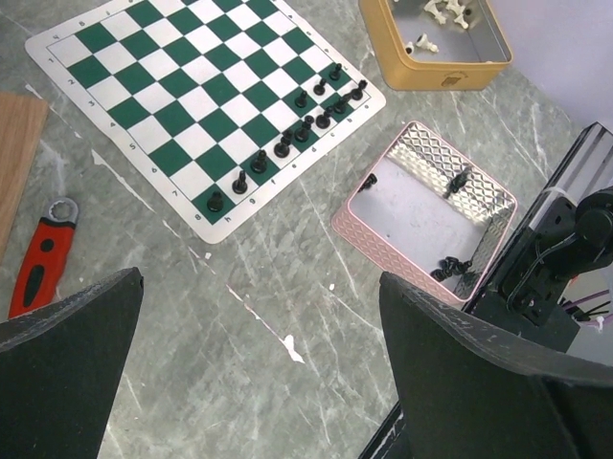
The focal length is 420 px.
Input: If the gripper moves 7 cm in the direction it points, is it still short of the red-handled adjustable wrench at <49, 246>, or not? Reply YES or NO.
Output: YES.
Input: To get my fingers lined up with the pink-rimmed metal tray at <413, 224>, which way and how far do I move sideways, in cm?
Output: Right by 17.6 cm.
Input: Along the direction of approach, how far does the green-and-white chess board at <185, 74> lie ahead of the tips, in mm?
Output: 402 mm.
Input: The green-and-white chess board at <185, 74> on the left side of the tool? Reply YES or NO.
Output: YES.
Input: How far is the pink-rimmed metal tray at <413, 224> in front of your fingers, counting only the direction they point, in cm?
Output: 25.7 cm.
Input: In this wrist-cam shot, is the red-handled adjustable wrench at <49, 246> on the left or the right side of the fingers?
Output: Left.
